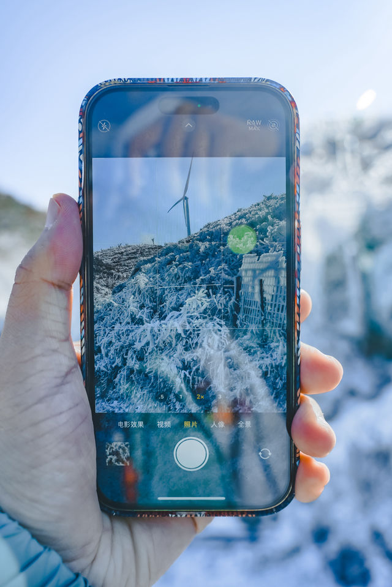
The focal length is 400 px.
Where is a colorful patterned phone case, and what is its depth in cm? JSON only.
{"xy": [296, 261], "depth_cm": 14.8}
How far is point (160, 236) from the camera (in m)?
0.146
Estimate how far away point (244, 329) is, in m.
0.146
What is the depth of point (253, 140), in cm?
14.8
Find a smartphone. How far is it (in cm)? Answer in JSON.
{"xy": [189, 292], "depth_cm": 14.7}
